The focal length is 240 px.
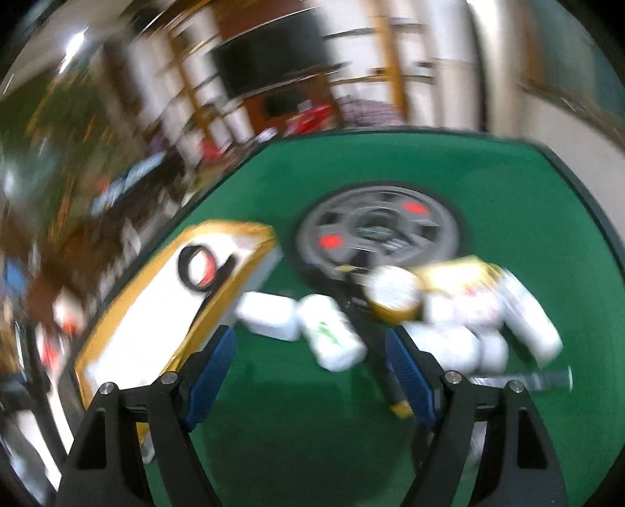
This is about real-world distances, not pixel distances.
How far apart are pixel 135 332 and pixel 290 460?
0.843 ft

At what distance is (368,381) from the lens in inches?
6.46

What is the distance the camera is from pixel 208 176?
2.429m

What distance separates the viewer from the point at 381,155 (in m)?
0.438

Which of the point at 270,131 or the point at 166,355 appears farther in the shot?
the point at 270,131

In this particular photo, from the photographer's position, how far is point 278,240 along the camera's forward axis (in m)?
0.317

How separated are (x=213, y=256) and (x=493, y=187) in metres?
0.427

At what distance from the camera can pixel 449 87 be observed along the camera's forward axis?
1362mm

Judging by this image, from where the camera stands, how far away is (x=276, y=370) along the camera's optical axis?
0.618 ft

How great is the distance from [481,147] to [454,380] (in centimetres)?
54.9

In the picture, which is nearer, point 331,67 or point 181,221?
point 181,221

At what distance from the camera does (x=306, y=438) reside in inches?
5.58

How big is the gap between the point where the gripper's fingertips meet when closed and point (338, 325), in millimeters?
48

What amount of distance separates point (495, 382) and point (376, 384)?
9.2 centimetres

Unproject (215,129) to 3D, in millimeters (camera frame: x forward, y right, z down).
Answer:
(2392, -1160, -1590)

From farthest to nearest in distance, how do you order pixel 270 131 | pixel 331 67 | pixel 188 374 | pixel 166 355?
pixel 270 131 → pixel 331 67 → pixel 166 355 → pixel 188 374

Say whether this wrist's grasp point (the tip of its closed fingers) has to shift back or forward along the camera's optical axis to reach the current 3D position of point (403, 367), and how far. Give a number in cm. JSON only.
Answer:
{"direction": "back", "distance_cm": 4.2}

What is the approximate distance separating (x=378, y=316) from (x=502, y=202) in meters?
0.269

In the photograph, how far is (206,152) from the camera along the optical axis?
233.4 cm

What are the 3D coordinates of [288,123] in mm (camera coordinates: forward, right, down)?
(2125, -232, -1395)

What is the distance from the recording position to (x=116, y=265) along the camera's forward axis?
1.694 meters

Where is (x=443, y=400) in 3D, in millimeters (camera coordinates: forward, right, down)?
(61, 44, 46)

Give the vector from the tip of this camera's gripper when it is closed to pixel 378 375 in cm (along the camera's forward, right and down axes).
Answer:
(3.6, 5.0, 5.1)

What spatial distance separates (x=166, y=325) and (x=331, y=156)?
1.464ft

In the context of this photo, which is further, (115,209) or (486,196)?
(115,209)

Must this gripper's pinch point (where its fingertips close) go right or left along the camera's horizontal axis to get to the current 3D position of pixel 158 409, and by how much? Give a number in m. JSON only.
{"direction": "left", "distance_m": 0.048}

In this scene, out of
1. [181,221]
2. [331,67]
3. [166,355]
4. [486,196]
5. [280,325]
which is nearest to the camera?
[280,325]
